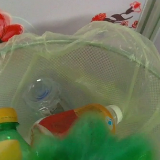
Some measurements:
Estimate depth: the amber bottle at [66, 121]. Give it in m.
Estimated at 0.207 m.
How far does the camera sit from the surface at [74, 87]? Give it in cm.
I'd say 27.9 cm.
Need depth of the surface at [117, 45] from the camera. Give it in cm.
It's roughly 21.1 cm from the lens.
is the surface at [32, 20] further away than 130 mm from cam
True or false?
true
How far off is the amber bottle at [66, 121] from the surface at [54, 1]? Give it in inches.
Close to 7.1 in.
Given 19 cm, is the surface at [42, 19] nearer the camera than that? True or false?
false
